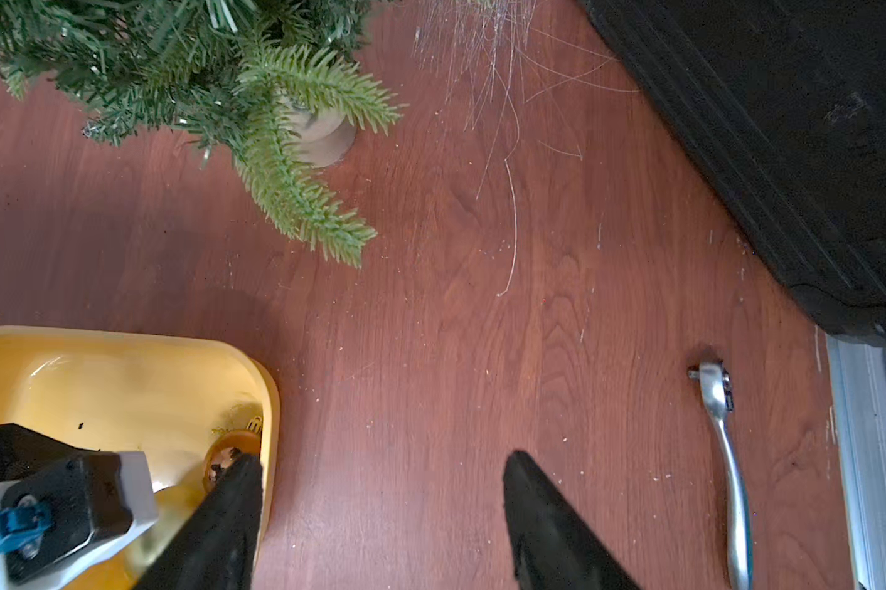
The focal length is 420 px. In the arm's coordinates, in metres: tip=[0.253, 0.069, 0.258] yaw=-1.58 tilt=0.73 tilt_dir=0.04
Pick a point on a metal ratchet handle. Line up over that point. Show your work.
Metal ratchet handle: pixel (738, 497)
Where the gripper would land: (401, 394)
Gap right in the image: about 0.243 m
Gap up in the image: about -0.062 m
Image right, in the arm's axes = (cos(yaw), sin(yaw)) = (cos(-1.58), sin(-1.58)) = (-0.009, -1.000)
Image up, in the arm's axes = (-sin(yaw), cos(yaw)) = (1.000, -0.009)
Move = gap right * image right + gap up * image up = 0.243 * (-0.009, -1.000) + (-0.062) * (1.000, -0.009) = (-0.064, -0.242) m
Goal = tip + move = (0.253, 0.069) + (-0.064, -0.242) = (0.189, -0.173) m
Length of the move = sqrt((-0.064)^2 + (-0.242)^2) = 0.250 m
Lined up before the move (within 0.02 m)? 0.250 >= 0.02, so no
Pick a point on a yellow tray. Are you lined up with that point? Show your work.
Yellow tray: pixel (114, 392)
Where the gripper would land: (401, 394)
Gap right in the image: about -0.236 m
Gap up in the image: about -0.002 m
Image right, in the arm's axes = (cos(yaw), sin(yaw)) = (cos(-1.58), sin(-1.58)) = (-0.009, -1.000)
Image up, in the arm's axes = (-sin(yaw), cos(yaw)) = (1.000, -0.009)
Move = gap right * image right + gap up * image up = -0.236 * (-0.009, -1.000) + (-0.002) * (1.000, -0.009) = (0.000, 0.236) m
Goal = tip + move = (0.253, 0.069) + (0.000, 0.236) = (0.253, 0.305) m
Length of the move = sqrt(0.000^2 + 0.236^2) = 0.236 m
Lined up (within 0.02 m)? 0.236 >= 0.02, so no
